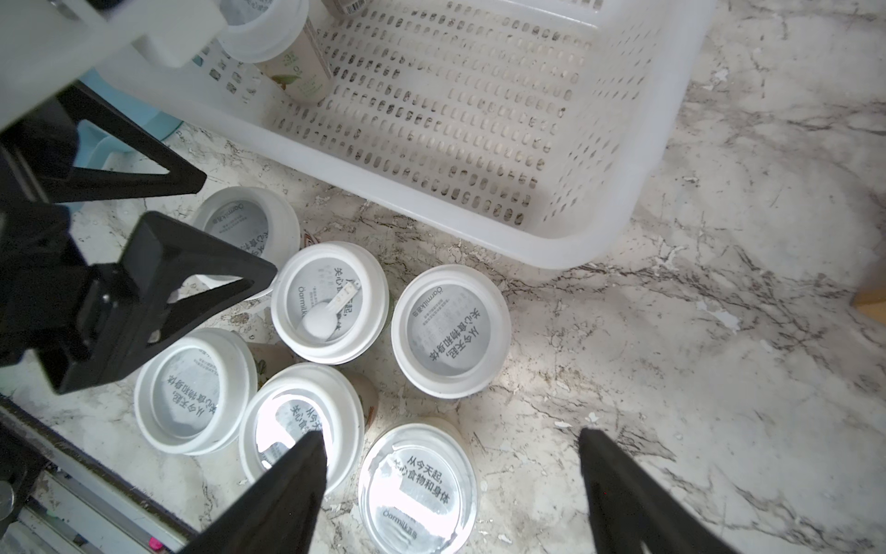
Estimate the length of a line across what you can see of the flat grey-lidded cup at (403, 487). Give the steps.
True size ≈ 6.9 cm
Edge pixels: (357, 487), (477, 487)
Apparent size = 477 − 357 = 120 px
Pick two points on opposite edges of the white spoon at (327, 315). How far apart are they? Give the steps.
True size ≈ 3.8 cm
Edge pixels: (309, 334), (354, 287)
Apparent size = √((354 − 309)² + (334 − 287)²) = 65 px
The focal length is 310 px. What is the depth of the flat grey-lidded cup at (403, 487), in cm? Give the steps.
Depth = focal length × true size / apparent size = 310 × 6.9 / 120 = 17.8 cm
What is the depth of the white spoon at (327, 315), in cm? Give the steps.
Depth = focal length × true size / apparent size = 310 × 3.8 / 65 = 18.1 cm
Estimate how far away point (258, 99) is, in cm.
27.7
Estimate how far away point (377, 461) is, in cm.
18.3
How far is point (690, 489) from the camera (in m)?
0.215
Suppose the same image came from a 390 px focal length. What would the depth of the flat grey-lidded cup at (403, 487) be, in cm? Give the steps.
Depth = focal length × true size / apparent size = 390 × 6.9 / 120 = 22.4 cm
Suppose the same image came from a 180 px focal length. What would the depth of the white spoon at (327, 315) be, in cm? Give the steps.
Depth = focal length × true size / apparent size = 180 × 3.8 / 65 = 10.5 cm
